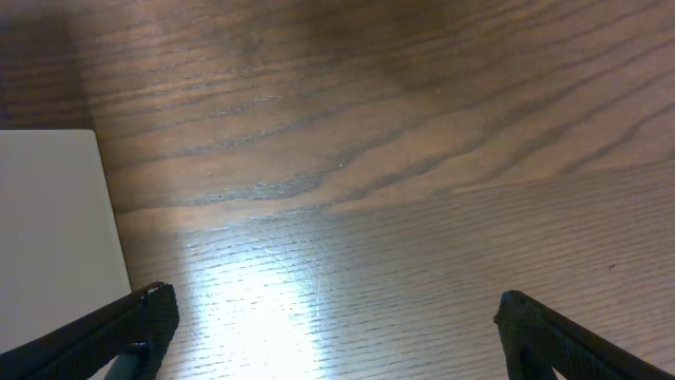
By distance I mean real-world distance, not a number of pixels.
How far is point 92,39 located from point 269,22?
9.8cm

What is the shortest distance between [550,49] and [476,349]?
190mm

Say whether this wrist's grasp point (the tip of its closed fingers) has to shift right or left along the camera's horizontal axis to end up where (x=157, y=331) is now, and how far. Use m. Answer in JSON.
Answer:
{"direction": "left", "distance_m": 0.046}

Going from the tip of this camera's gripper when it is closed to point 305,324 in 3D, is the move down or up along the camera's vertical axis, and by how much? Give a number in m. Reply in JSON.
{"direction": "down", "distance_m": 0.052}

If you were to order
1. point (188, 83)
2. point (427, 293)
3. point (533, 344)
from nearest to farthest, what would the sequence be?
1. point (533, 344)
2. point (188, 83)
3. point (427, 293)

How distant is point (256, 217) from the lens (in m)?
0.20

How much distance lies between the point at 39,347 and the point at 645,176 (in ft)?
0.94

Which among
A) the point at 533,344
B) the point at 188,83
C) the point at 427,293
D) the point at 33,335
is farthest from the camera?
the point at 427,293

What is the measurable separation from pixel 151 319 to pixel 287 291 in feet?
0.44

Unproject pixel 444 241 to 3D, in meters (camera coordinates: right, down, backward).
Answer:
(0.068, 0.032, -0.211)

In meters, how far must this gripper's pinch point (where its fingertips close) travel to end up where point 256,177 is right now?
0.12

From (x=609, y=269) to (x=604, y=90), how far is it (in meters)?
0.11

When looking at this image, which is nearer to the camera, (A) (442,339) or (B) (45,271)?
(B) (45,271)

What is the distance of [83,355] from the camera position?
0.209 ft

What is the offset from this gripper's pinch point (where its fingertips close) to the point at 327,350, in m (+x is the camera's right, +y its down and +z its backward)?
(-0.004, 0.070, -0.126)

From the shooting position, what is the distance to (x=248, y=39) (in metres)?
0.19

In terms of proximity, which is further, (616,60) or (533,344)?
(616,60)

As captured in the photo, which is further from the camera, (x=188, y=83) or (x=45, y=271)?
(x=188, y=83)

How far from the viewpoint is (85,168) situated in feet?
0.61

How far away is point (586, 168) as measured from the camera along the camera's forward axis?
205 mm

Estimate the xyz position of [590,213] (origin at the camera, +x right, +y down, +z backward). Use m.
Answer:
(0.158, 0.016, -0.210)

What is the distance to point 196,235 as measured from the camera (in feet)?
0.68

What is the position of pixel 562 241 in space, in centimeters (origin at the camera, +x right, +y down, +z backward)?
(14.3, 3.3, -21.2)

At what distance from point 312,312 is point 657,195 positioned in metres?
0.23

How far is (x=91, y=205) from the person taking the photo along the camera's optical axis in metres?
0.18

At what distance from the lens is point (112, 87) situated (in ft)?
0.62

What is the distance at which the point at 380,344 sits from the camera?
22.1 centimetres
